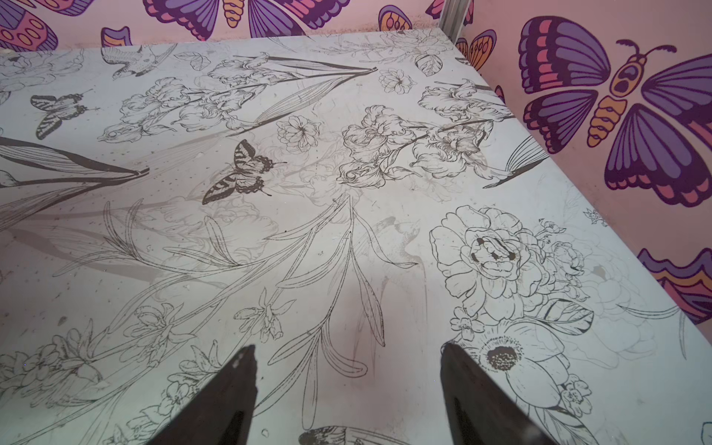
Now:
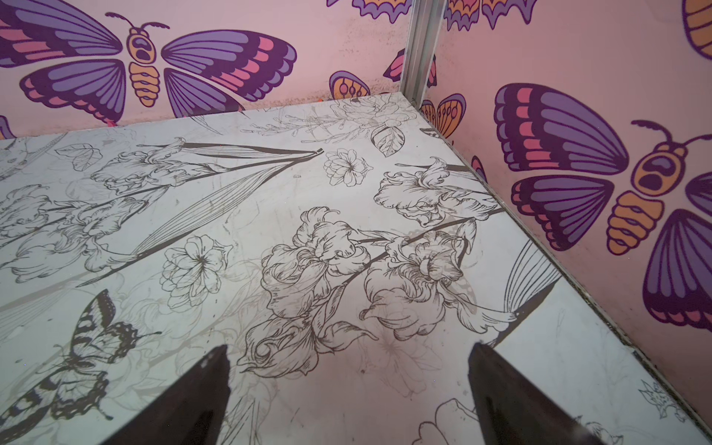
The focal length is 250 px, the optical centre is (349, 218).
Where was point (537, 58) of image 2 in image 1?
out of view
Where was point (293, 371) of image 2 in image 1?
[370, 185]
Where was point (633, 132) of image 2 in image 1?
[616, 49]
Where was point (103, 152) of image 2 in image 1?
[210, 58]
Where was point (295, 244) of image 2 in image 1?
[363, 125]
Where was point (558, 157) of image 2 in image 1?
[563, 76]
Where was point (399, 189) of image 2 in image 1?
[437, 98]
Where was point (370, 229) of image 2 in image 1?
[415, 121]
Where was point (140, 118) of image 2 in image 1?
[225, 37]
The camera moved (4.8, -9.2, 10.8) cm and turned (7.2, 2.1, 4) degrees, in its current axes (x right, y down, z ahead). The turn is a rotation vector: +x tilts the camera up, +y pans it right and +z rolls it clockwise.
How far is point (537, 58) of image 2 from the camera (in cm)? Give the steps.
In image 1: out of view, so can't triangulate
Estimated depth ~ 25.0 cm
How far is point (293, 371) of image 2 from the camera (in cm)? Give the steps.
In image 1: (370, 185)
Lens distortion: small, but non-square pixels can throw off triangulation
Estimated depth ~ 16.2 cm
